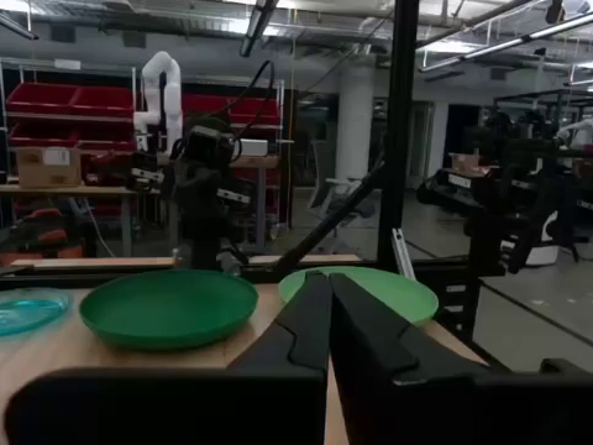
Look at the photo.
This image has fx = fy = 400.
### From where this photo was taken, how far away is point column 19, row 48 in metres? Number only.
4.29

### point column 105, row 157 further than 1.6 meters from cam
yep

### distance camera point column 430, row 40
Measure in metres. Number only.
4.51

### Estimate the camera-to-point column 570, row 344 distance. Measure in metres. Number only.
2.32

